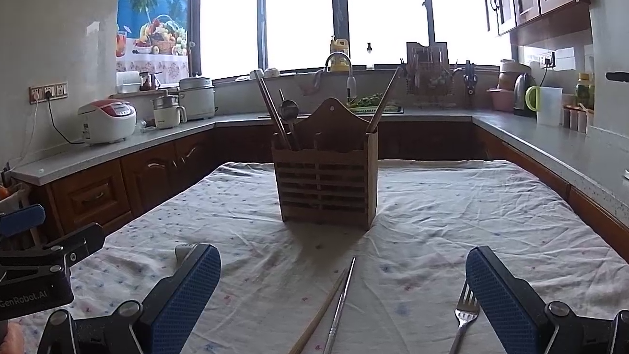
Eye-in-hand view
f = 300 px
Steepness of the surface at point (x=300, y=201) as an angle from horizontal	88°
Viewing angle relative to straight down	73°
